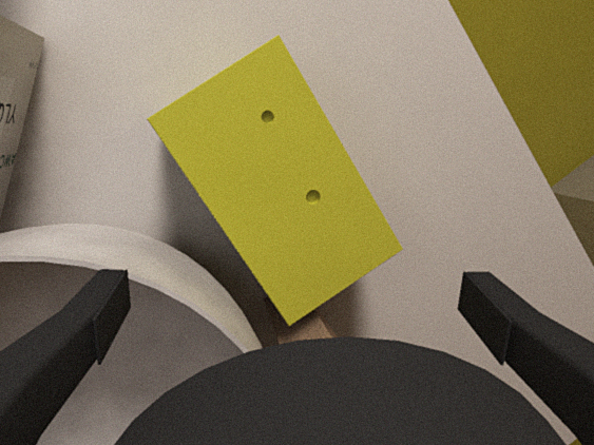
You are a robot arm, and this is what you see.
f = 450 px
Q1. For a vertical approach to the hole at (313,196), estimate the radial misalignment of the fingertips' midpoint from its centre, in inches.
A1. 1.2

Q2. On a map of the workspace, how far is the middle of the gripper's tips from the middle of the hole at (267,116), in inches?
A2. 1.9

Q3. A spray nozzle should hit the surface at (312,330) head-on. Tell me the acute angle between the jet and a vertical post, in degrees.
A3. 90

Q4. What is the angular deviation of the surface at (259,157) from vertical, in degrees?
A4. 90

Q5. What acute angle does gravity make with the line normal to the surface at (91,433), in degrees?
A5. 0

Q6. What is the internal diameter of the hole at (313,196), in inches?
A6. 0.3

